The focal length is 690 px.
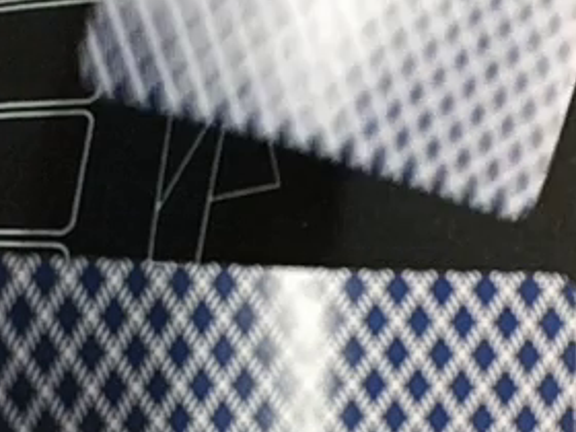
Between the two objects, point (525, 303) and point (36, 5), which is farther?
point (36, 5)

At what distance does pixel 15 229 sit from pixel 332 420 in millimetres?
127

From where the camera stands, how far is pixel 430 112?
0.07 meters

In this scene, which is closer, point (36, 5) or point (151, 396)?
point (151, 396)

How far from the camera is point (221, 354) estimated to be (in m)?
0.06

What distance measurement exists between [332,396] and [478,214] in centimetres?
10.0

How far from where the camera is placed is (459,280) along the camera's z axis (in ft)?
0.21

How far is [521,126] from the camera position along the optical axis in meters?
0.07

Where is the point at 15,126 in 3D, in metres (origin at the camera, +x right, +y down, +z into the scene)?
(-0.071, -0.025, 0.173)

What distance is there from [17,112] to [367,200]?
95 millimetres

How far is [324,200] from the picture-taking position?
0.513 ft

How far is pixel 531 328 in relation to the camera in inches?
2.44

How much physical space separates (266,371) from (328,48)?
35 mm

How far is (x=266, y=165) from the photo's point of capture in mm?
161

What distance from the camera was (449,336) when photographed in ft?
0.20

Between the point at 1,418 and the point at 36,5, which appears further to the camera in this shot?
the point at 36,5

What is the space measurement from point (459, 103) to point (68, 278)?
1.72 inches

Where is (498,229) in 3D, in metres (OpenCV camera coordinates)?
(0.047, 0.002, 0.150)

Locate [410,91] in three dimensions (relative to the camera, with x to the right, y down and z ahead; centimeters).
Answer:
(1.3, -1.3, 7.3)

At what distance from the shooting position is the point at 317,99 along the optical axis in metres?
0.07
